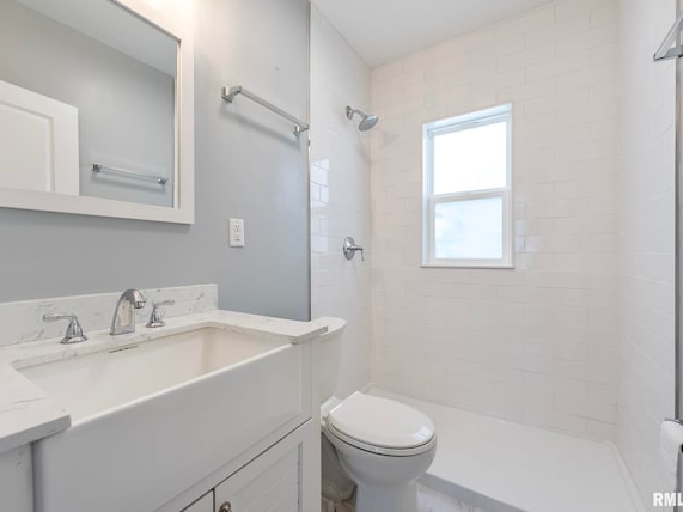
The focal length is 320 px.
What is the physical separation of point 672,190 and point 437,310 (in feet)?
4.36

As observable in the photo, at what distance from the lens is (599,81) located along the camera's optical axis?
1.77 meters

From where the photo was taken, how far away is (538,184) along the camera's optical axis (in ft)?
6.29

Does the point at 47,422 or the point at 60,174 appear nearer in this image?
the point at 47,422

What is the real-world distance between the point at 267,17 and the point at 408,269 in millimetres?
1674

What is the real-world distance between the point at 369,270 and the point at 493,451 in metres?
1.29

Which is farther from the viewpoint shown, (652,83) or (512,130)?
(512,130)

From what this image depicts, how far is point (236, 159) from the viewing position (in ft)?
4.43

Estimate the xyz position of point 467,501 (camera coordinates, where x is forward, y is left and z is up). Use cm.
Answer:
(142, -54, -107)

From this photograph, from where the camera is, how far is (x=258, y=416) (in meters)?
0.73

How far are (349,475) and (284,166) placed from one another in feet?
4.50

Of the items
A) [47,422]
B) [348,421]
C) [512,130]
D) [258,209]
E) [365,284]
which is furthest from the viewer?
[365,284]

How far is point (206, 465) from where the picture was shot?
61 cm

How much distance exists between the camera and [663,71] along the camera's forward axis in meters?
1.16

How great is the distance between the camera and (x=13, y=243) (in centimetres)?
77

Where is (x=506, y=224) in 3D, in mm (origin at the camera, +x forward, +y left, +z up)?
(2069, -1029, 199)

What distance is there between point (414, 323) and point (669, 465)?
1600 mm

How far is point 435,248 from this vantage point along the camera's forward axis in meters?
2.31

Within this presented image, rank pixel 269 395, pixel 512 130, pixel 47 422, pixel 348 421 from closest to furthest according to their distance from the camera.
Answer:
pixel 47 422 < pixel 269 395 < pixel 348 421 < pixel 512 130

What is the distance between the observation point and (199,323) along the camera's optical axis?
102 cm

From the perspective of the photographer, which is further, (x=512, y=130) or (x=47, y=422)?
(x=512, y=130)

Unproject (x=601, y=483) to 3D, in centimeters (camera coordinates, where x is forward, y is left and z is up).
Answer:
(150, -116, -102)

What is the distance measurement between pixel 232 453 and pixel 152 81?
1176 millimetres
